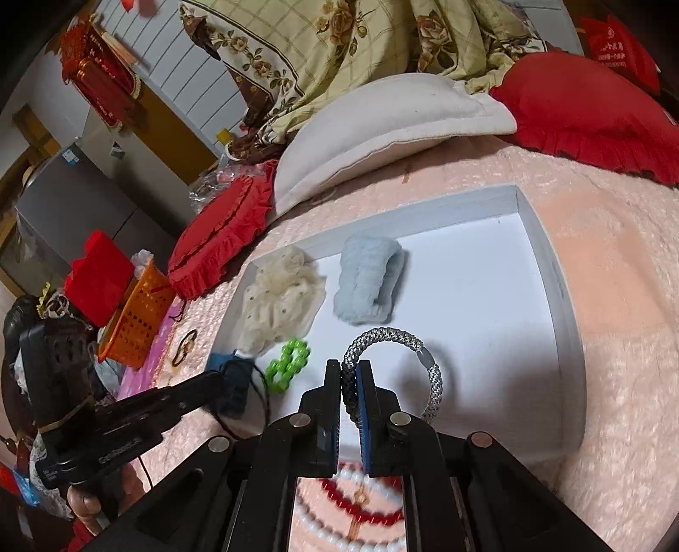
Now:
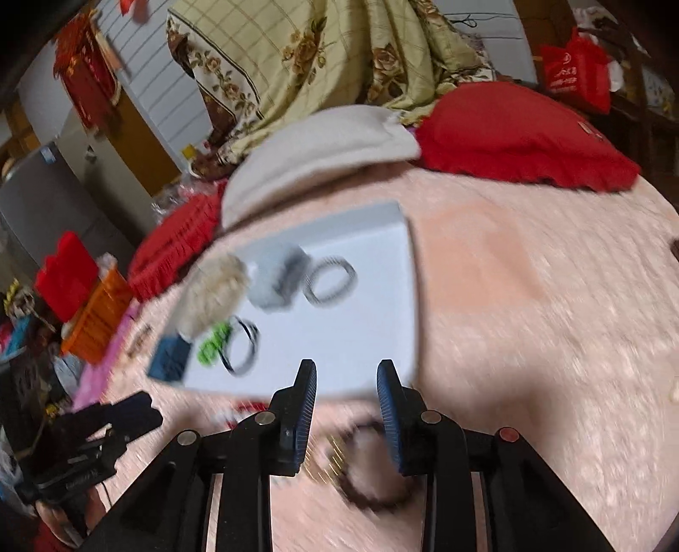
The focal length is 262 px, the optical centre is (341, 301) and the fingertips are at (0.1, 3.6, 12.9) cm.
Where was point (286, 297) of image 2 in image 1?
[387, 308]
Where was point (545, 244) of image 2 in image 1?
[665, 254]
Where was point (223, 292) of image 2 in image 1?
[291, 298]
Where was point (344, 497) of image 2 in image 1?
out of view
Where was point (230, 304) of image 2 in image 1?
[301, 313]
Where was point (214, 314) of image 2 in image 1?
[282, 327]
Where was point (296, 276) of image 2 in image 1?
[397, 280]
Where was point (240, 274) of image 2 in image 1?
[311, 273]
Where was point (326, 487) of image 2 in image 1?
out of view
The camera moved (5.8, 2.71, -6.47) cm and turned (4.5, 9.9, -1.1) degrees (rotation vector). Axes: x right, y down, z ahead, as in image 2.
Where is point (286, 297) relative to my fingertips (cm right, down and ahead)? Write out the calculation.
In image 1: (387, 308)
Lens distortion: small
Corrected for the turn = (387, 308) rotated by (-4.5, -9.9, 1.1) degrees = (341, 329)
Parallax in x = 341 − 286 = 55 px
Pixels from centre = 341 − 341 = 0 px
Depth = (focal length × move right − pixels from centre × move ahead) / parallax = (262 × 5.8 − 0 × (-6.47)) / 55 = (1519.6 − 0) / 55 = 1519.6 / 55 = 27.6 cm
Right of the camera = (x − centre x) × depth / focal length = (286 − 341) × 27.6 / 262 = -5.8 cm
Down from the camera = (y − centre y) × depth / focal length = (297 − 301) × 27.6 / 262 = -0.4 cm
Offset = (right, down, depth) − fingertips = (-5.8, -0.4, 27.6) − (0.1, 3.6, 12.9) = (-5.9, -4.0, 14.7) cm
Would the fingertips close on that exact spot? no
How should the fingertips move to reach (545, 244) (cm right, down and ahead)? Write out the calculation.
In image 1: (665, 254)
Lens distortion: too large to triangulate
Depth by eye ≈ 19.1 cm
Right of the camera ≈ 19.6 cm
Down from the camera ≈ -5.5 cm
Offset = (right, down, depth) − fingertips = (19.6, -5.5, 19.1) − (0.1, 3.6, 12.9) = (19.5, -9.1, 6.2) cm
Would the fingertips close on that exact spot? no
